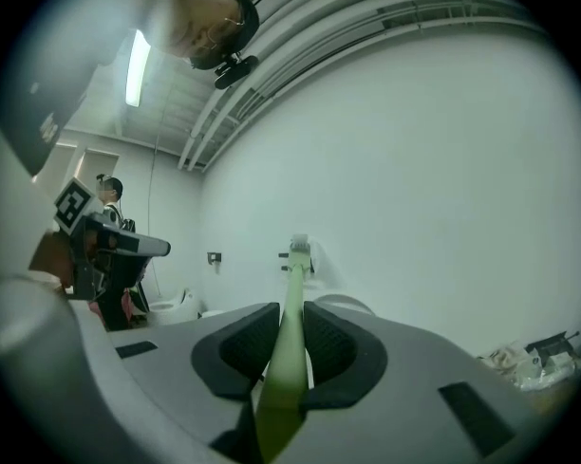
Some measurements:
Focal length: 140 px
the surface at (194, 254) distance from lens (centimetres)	213.9
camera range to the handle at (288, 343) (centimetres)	8.8
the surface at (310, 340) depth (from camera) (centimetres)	8.9
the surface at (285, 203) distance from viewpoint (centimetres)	91.9
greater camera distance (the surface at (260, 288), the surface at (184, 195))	surface at (184, 195)
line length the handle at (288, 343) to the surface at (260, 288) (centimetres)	101.4
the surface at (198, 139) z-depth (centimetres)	160.3
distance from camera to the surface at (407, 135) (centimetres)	45.7
